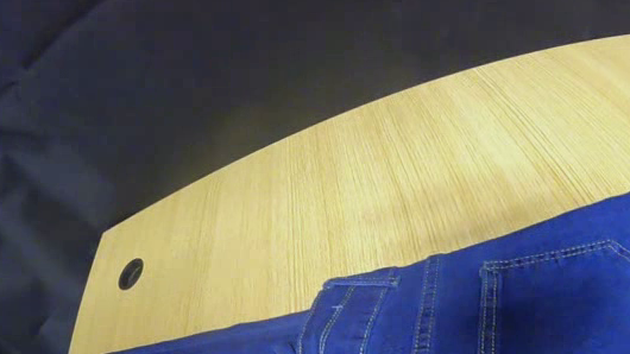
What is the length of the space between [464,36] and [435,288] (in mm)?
357

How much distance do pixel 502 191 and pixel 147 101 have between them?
16.74 inches

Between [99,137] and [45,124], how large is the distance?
90 mm

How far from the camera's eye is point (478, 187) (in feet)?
1.094

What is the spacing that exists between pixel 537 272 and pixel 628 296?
6.5 cm

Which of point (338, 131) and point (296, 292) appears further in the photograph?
point (338, 131)

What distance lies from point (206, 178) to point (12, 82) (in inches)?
13.89

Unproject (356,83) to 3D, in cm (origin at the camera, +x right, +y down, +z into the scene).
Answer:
(5.2, -14.0, 48.1)

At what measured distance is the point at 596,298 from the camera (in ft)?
0.542

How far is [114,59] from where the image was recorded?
0.393 metres

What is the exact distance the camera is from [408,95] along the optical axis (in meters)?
0.487

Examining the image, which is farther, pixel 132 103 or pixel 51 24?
pixel 132 103

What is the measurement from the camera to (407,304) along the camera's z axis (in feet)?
0.765

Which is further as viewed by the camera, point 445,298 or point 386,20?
point 386,20

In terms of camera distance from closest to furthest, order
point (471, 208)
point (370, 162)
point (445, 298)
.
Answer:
point (445, 298)
point (471, 208)
point (370, 162)

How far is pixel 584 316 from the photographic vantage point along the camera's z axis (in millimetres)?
161

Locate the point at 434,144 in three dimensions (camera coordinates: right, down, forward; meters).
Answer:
(0.129, -0.044, 0.401)

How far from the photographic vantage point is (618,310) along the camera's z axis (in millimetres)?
151

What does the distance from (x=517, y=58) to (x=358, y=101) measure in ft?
0.760

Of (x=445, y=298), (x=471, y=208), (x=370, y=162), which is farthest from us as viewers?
(x=370, y=162)

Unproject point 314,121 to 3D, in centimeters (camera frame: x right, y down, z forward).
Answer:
(-0.1, -8.9, 53.3)

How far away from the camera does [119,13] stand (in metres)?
0.341

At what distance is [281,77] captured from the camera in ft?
1.507
